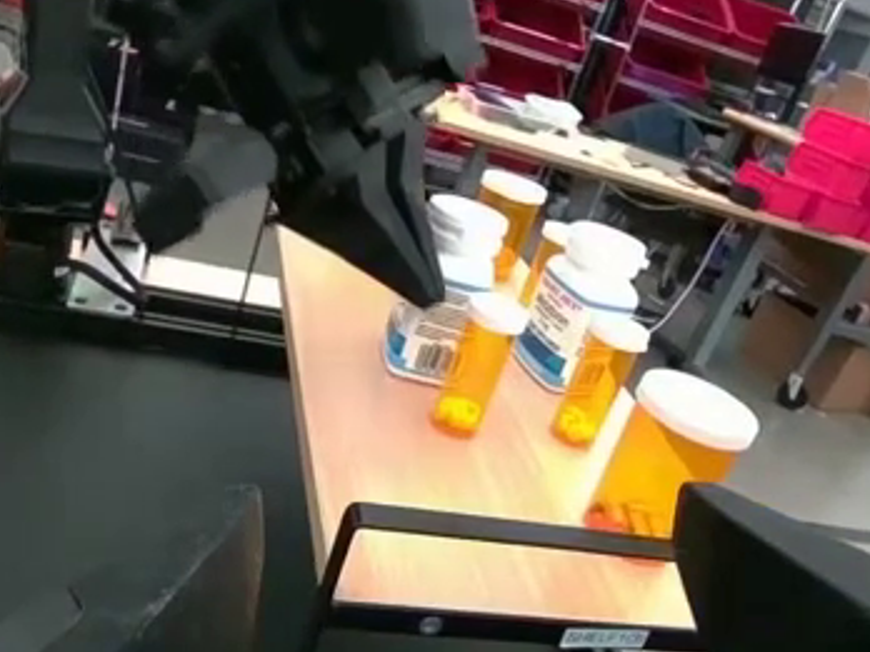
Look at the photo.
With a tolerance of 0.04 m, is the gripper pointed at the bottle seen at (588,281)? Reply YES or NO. NO.
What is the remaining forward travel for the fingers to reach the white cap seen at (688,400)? Roughly 0.188 m.
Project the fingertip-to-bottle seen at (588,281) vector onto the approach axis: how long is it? Roughly 0.303 m.
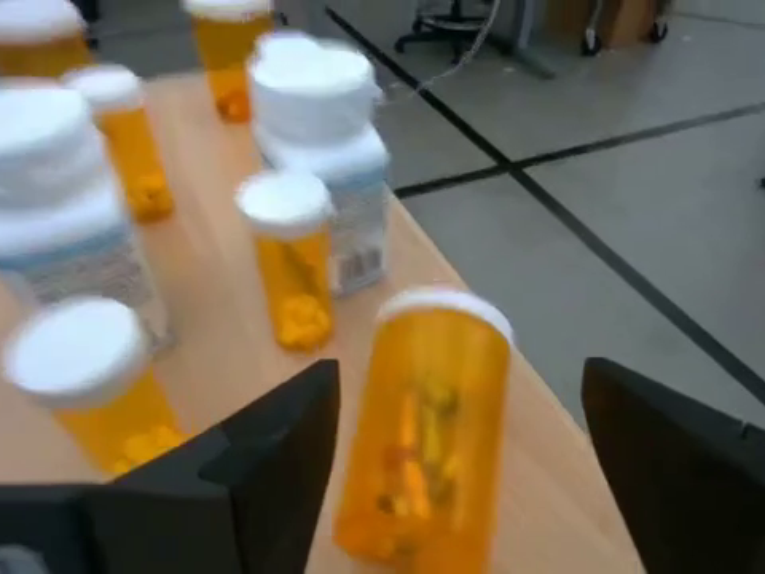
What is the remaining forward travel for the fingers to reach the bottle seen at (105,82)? Roughly 0.117 m.
